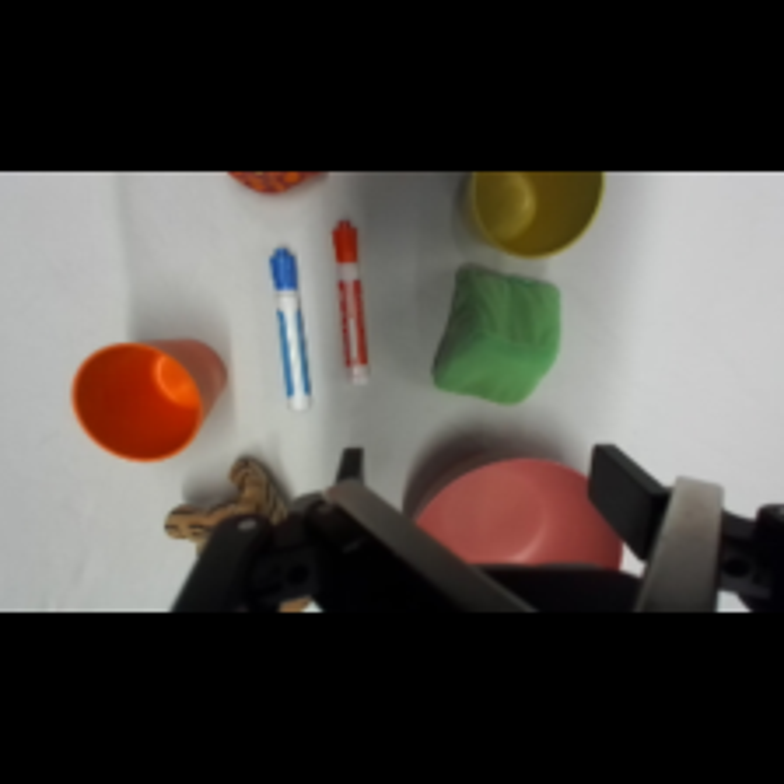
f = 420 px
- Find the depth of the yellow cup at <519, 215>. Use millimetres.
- 320 mm
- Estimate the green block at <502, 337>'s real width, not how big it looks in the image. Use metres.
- 0.079 m
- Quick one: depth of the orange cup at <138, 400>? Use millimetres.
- 311 mm
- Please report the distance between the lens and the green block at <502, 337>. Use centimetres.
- 30.1 cm
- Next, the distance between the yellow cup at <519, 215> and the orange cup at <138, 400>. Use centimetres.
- 31.6 cm
